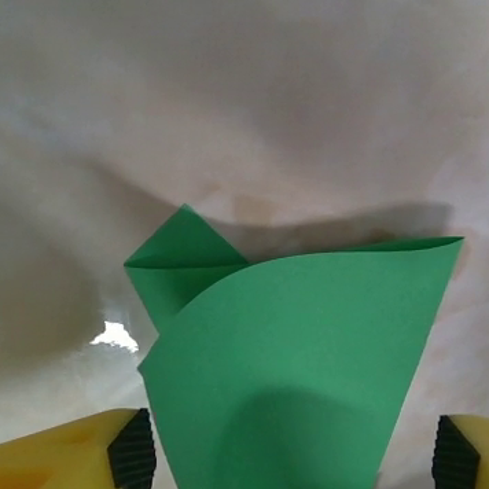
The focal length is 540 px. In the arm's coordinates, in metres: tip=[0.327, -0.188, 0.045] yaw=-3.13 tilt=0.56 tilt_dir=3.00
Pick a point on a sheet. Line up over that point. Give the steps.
Sheet: pixel (286, 374)
Spot straight below the gripper: (226, 345)
Error right in the picture: about 0.014 m
Error up in the picture: about -0.014 m
Picture right, in the arm's axes = (cos(yaw), sin(yaw)) = (cos(-3.13), sin(-3.13)) = (-1.000, -0.012)
Picture up, in the arm's axes = (-sin(yaw), cos(yaw)) = (0.012, -1.000)
Move = error right * picture right + error up * picture up = 0.014 * (-1.000, -0.012) + (-0.014) * (0.012, -1.000) = (-0.014, 0.014) m
Target = tip + move = (0.327, -0.188) + (-0.014, 0.014) = (0.313, -0.174) m
Distance to move = sqrt((-0.014)^2 + 0.014^2) = 0.01980 m
Lined up to begin with (within 0.02 m)? 0.01980 < 0.02, so yes
